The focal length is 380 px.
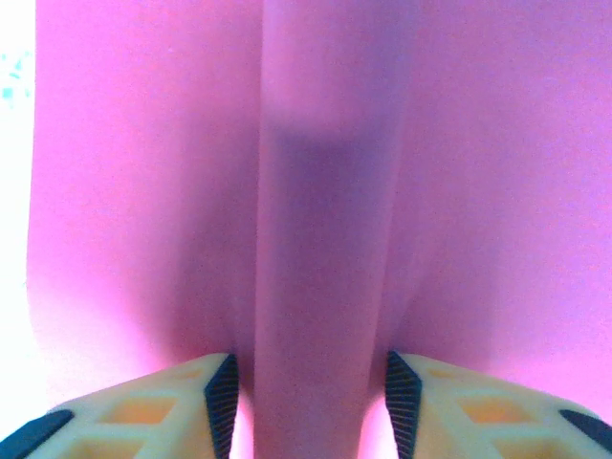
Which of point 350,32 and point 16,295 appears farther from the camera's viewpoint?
point 16,295

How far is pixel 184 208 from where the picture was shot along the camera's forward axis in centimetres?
8.0

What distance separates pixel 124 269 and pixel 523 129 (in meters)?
0.091

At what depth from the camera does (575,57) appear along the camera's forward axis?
0.241 feet

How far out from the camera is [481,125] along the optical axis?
2.98 inches

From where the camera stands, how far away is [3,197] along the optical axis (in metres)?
0.084

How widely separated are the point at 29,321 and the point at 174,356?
0.037 m

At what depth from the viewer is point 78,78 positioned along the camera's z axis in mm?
75

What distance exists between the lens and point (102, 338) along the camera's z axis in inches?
3.55

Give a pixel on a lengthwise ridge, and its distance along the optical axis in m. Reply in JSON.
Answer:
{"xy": [326, 239], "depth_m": 0.068}

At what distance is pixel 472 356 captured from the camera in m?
0.090

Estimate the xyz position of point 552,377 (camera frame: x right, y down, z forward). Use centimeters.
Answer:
(6.1, 3.6, 9.2)

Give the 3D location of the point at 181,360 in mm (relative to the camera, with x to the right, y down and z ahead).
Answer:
(-31, 31, 91)

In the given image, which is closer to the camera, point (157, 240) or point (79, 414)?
point (79, 414)

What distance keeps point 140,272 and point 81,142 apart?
30mm

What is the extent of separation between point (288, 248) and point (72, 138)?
5.2 centimetres

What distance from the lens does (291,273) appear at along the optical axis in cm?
7.0
